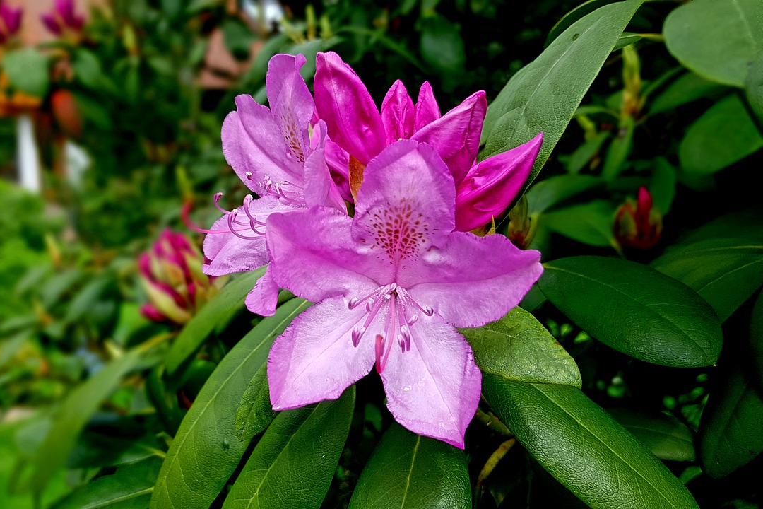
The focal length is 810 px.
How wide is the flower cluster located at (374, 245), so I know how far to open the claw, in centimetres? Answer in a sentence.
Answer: Edge to edge, the flower cluster located at (374, 245) spans 12.1 centimetres.
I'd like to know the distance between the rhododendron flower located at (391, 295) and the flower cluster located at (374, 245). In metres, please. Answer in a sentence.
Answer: The distance of the rhododendron flower located at (391, 295) from the flower cluster located at (374, 245) is about 0.017 metres.
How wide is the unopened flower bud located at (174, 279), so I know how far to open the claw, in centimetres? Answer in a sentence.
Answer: The breadth of the unopened flower bud located at (174, 279) is about 4.0 centimetres.
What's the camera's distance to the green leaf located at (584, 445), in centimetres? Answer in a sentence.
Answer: The green leaf located at (584, 445) sits 22.9 centimetres from the camera.
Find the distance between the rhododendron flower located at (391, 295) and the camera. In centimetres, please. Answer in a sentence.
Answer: Relative to the camera, the rhododendron flower located at (391, 295) sits at a depth of 24.1 centimetres.
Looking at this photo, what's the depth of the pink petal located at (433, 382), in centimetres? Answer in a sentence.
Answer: The z-distance from the camera to the pink petal located at (433, 382) is 22.2 centimetres.
